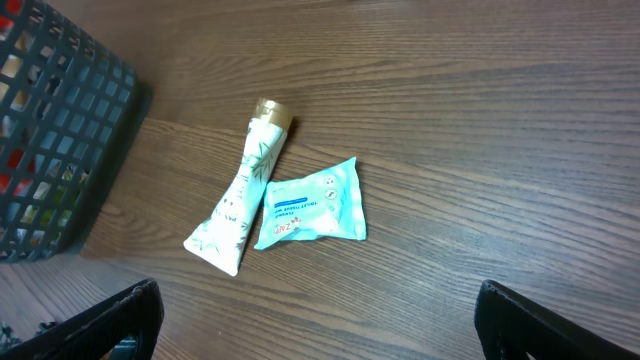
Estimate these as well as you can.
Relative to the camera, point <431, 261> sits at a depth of 300 mm.
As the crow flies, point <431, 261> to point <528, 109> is 168 mm.
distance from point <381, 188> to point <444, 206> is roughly 65 mm
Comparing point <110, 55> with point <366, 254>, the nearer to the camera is point <366, 254>.
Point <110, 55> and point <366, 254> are 493 mm apart.
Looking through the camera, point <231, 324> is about 376 mm away.
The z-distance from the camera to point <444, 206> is 308 mm.
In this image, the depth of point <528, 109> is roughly 299 mm.
